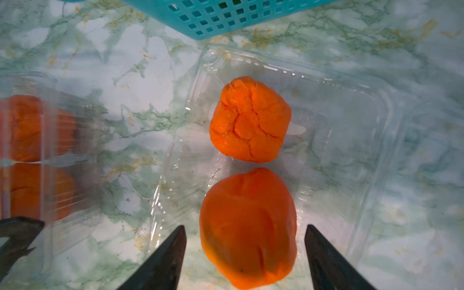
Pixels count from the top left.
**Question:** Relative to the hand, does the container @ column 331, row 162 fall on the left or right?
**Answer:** right

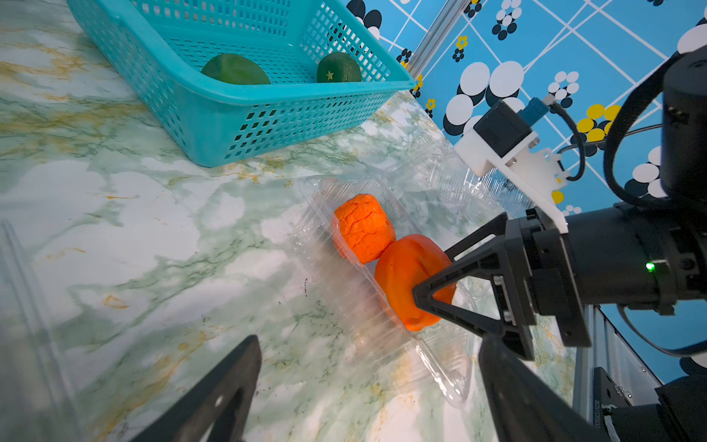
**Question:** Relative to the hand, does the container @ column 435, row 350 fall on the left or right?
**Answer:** right

